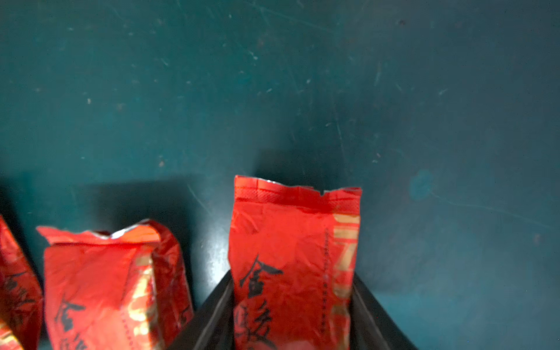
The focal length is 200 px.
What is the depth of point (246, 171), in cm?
10.1
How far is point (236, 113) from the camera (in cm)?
9.8
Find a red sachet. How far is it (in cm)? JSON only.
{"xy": [302, 263], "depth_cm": 6.9}
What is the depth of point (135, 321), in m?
0.080
